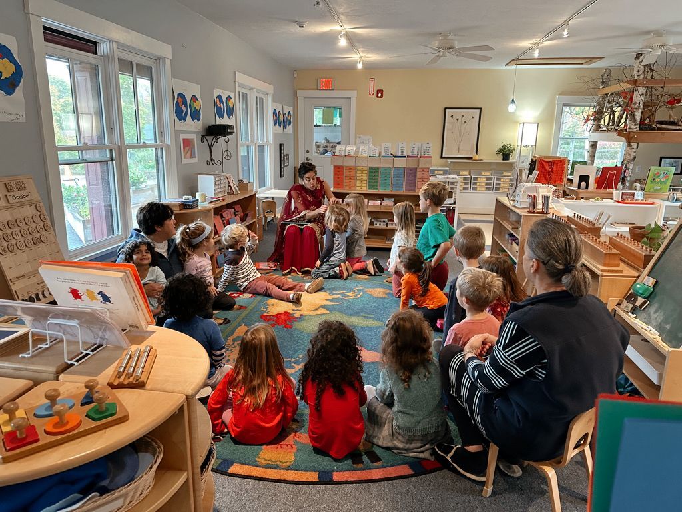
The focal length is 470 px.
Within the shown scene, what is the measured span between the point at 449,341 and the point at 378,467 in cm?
75

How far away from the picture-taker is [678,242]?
234 centimetres

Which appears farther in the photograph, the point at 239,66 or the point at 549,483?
the point at 239,66

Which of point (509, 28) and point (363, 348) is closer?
point (363, 348)

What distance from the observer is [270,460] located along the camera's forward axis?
7.02 ft

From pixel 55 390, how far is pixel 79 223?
264cm

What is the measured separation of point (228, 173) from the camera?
19.9ft

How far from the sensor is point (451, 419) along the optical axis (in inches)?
99.1

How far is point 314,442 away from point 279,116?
699 cm

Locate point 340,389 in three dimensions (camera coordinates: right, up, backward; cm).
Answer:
(0, -59, -206)

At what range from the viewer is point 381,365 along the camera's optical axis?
7.08 feet

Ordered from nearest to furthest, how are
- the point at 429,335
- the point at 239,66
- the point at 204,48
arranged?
the point at 429,335 → the point at 204,48 → the point at 239,66

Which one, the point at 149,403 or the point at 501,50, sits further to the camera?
the point at 501,50

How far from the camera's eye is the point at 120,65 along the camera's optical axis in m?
3.81

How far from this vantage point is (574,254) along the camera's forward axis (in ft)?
5.36

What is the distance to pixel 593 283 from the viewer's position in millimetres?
3102

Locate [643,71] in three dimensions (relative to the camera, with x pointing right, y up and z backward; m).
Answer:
(4.35, 2.65, -6.70)

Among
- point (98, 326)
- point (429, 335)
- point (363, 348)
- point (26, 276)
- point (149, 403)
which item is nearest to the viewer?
point (149, 403)

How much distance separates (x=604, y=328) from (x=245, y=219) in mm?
4992

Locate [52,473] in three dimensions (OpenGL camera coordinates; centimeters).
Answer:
(-62, -47, -101)

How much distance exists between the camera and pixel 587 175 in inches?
227

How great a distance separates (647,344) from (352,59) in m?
6.89

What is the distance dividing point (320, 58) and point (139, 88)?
446 centimetres
